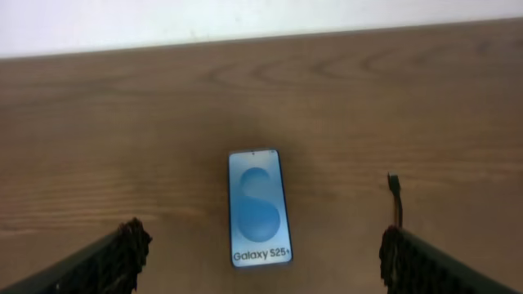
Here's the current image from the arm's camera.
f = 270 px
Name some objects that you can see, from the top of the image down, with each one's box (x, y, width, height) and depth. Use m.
- blue smartphone: [228, 149, 65, 119], 0.331 m
- thin black cable: [387, 172, 16, 56], 0.370 m

